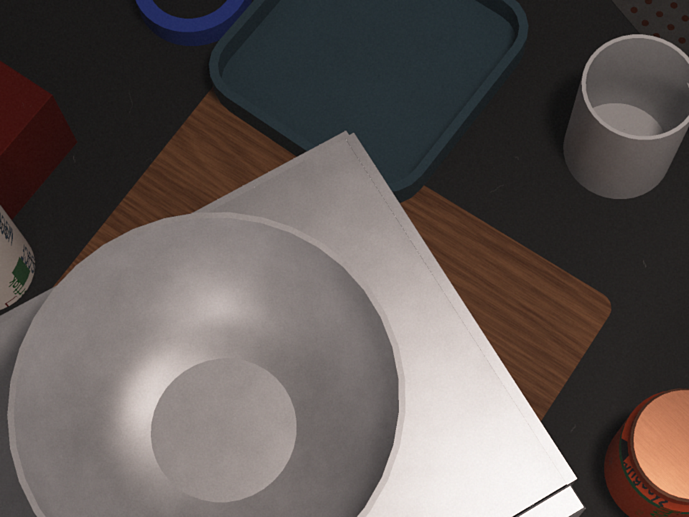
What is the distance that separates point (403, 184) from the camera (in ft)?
3.446

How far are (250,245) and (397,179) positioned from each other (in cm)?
44.5

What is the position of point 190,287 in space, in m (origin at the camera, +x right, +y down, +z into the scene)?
(-0.079, 0.015, 0.667)

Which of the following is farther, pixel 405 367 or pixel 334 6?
pixel 334 6

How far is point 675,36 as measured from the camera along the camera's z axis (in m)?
2.158

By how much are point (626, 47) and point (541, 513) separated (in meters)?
0.478

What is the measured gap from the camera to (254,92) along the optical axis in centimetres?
111.2

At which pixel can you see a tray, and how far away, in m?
(369,75), 1.114 m

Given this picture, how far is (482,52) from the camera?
111.8cm

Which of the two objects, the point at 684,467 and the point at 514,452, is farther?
the point at 684,467

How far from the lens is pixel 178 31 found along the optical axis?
1.112 metres

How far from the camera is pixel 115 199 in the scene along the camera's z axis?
3.563ft

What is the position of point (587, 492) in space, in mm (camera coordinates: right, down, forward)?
(185, 178, 988)

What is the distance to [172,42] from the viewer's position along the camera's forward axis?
1.135 metres

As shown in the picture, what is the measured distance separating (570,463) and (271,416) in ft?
1.313

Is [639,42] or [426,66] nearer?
[639,42]

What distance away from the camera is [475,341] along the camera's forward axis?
2.225 feet

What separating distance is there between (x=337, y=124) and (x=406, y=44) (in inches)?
3.78
